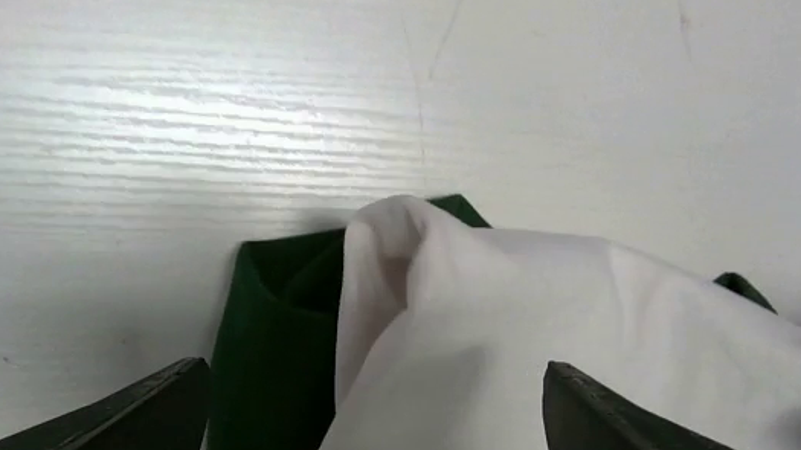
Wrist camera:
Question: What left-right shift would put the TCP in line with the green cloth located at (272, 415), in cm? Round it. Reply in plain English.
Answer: Measured sideways from the fingers, the position of the green cloth located at (272, 415) is 4 cm to the left.

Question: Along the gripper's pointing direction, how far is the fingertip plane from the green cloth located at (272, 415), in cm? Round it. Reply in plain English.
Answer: Measured along the approach axis, the fingertips are short of the green cloth located at (272, 415) by 2 cm.

